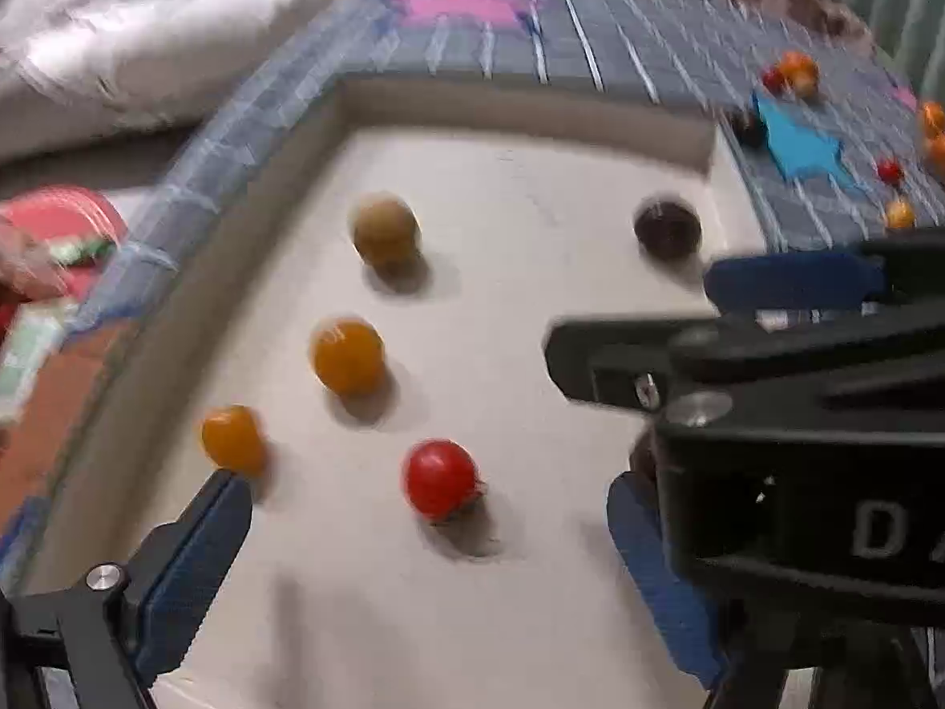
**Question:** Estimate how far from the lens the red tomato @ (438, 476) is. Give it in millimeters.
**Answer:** about 120 millimeters

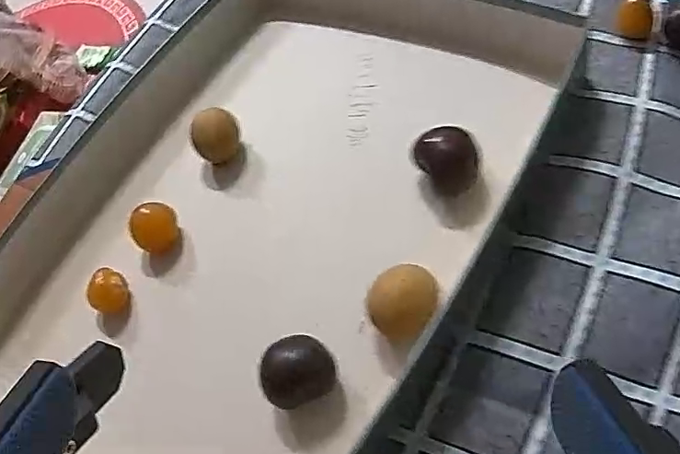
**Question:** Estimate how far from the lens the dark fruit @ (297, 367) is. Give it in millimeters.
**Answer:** about 189 millimeters

